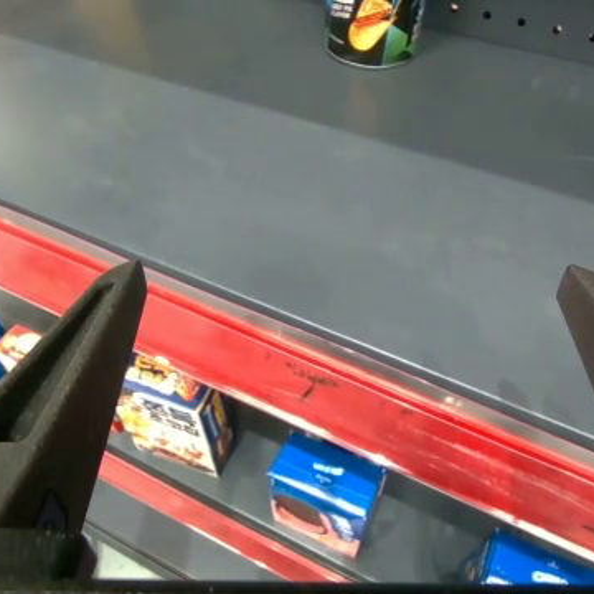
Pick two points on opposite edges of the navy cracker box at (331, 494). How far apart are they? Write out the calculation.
Actual size ≈ 9.3 cm
Endpoints: (272, 465), (372, 515)
Apparent size = √((372 − 272)² + (515 − 465)²) = 112 px
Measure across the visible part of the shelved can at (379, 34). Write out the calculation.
Actual size ≈ 6.6 cm
Endpoints: (327, 34), (418, 34)
Apparent size = 418 − 327 = 91 px
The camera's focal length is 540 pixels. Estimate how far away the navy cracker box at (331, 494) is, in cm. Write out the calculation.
Distance = focal length × actual size / apparent size = 540 × 9.3 / 112 = 44.8 cm
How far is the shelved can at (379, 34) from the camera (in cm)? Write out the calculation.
Distance = focal length × actual size / apparent size = 540 × 6.6 / 91 = 39.2 cm
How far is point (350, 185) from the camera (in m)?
0.32
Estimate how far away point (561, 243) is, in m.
0.30
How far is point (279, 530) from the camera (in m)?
0.54
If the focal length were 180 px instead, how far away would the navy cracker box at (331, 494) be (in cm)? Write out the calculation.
Distance = focal length × actual size / apparent size = 180 × 9.3 / 112 = 14.9 cm
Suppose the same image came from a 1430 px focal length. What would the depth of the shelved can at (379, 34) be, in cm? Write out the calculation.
Distance = focal length × actual size / apparent size = 1430 × 6.6 / 91 = 103.7 cm
